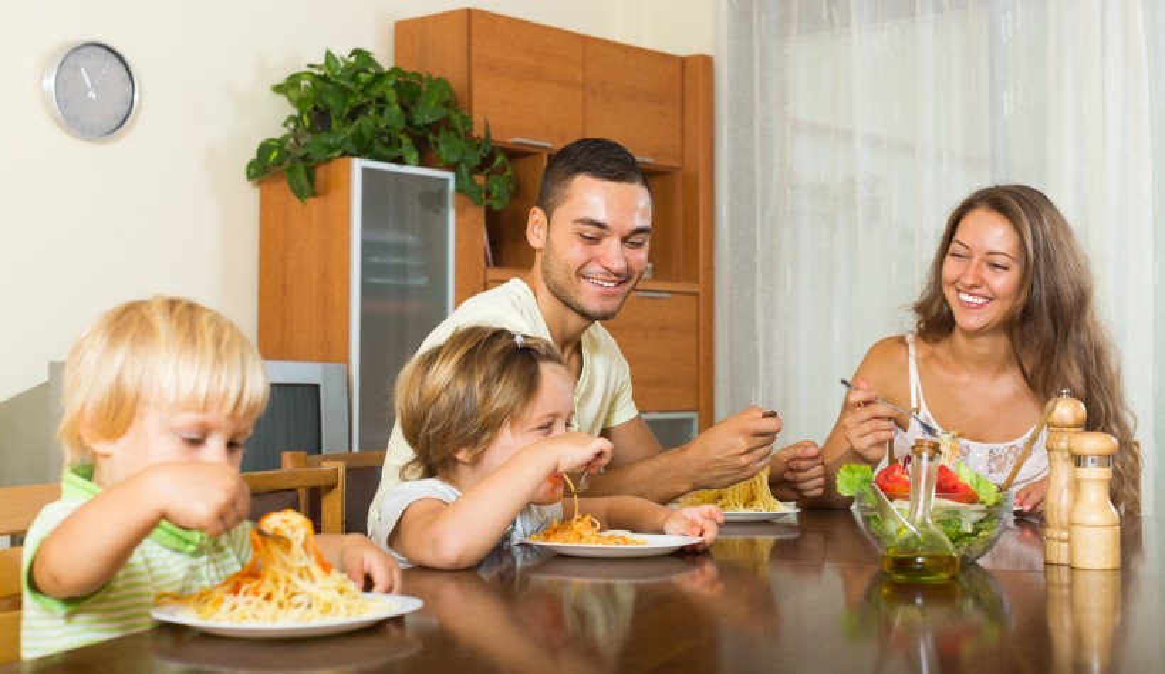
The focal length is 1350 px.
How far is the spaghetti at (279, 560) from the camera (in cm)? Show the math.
Endpoints: (158, 604), (371, 604)
Real span: about 18.5 cm
Span in pixels = 371 - 158 = 213 px
Depth = focal length * real span / span in pixels = 1350 * 18.5 / 213 = 117.3 cm
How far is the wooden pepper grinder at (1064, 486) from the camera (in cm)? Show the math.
Endpoints: (1068, 393), (1048, 564)
Real span: about 21.9 cm
Span in pixels = sqrt((1068 - 1048)^2 + (564 - 393)^2) = 172 px
Depth = focal length * real span / span in pixels = 1350 * 21.9 / 172 = 171.9 cm
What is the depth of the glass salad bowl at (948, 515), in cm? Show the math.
Endpoints: (852, 512), (1012, 519)
Real span: about 19.1 cm
Span in pixels = sqrt((1012 - 852)^2 + (519 - 512)^2) = 160 px
Depth = focal length * real span / span in pixels = 1350 * 19.1 / 160 = 161.2 cm
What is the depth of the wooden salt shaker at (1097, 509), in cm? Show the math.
Endpoints: (1095, 432), (1094, 570)
Real span: about 16.7 cm
Span in pixels = sqrt((1095 - 1094)^2 + (570 - 432)^2) = 138 px
Depth = focal length * real span / span in pixels = 1350 * 16.7 / 138 = 163.4 cm
